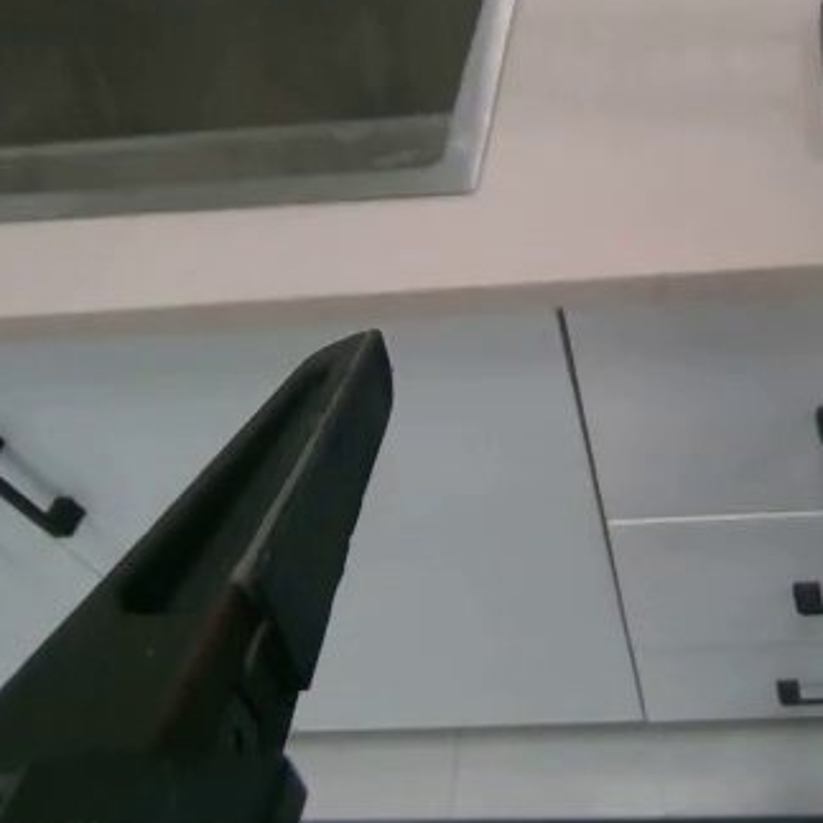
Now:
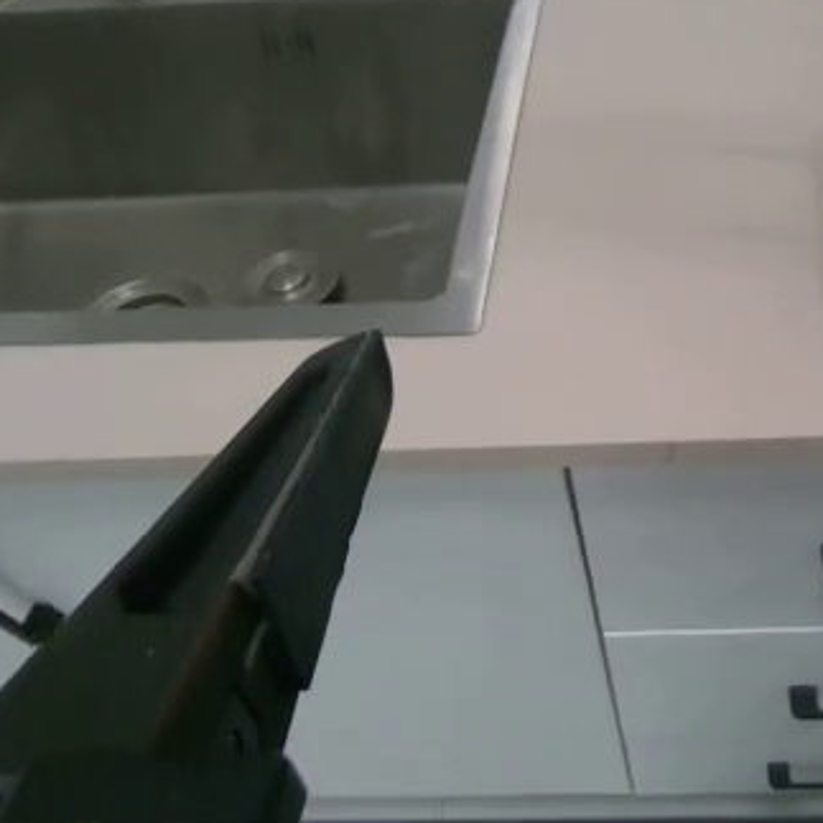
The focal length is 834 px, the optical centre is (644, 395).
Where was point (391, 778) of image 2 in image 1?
[408, 703]
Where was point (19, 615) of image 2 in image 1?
[42, 504]
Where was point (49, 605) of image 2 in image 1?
[71, 499]
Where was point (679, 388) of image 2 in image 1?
[667, 230]
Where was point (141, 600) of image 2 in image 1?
on the gripper
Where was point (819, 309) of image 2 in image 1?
[803, 162]
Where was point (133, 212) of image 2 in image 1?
[143, 149]
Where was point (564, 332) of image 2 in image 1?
[556, 188]
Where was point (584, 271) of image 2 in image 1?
[576, 138]
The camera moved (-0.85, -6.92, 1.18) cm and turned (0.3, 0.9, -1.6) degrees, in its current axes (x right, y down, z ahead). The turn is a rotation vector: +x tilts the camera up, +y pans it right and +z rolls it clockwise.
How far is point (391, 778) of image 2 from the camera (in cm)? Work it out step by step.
Same point in image 1: (408, 703)
Lens distortion: small
With the camera's turn undone = (408, 703) rotated by (-0.3, -0.9, 1.6) degrees = (385, 702)
Parallax in y = 702 − 778 = -76 px
Pixels from centre = 702 − 395 = 307 px
Depth = (focal length × move down − pixels from centre × move ahead) / parallax = (834 × (-6.92) − 307 × 1.18) / (-76) = (-5771.28 − 362.26) / (-76) = -6133.54 / (-76) = 80.7 cm
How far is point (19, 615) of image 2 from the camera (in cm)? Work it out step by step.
Same point in image 1: (42, 504)
Lens distortion: too large to triangulate
Depth by eye ≈ 48.1 cm
